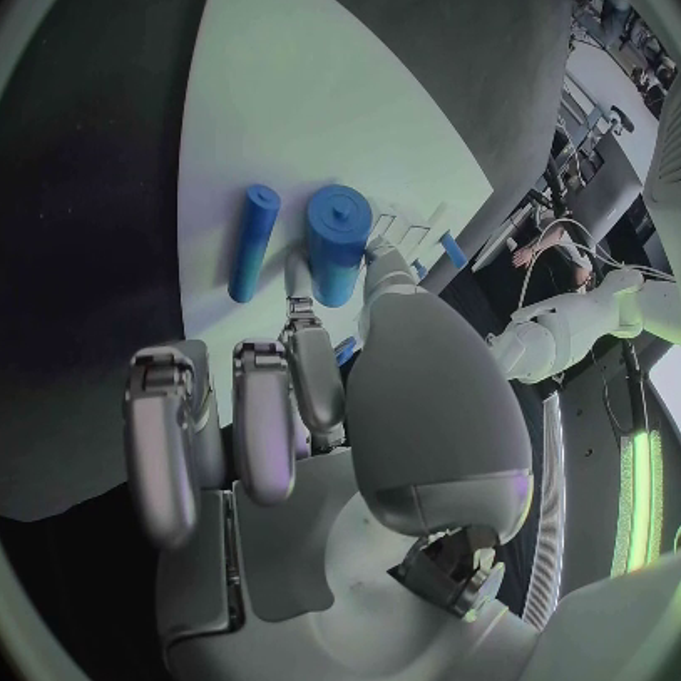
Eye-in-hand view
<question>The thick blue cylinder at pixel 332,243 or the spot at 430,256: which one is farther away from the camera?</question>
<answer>spot at 430,256</answer>
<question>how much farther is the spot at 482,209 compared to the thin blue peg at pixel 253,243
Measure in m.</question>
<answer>0.226</answer>
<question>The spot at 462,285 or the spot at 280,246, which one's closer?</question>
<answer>spot at 280,246</answer>
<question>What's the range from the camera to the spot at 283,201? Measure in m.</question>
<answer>0.097</answer>
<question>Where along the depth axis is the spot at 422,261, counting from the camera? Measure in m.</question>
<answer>0.297</answer>
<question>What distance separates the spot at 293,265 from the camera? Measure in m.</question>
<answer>0.119</answer>
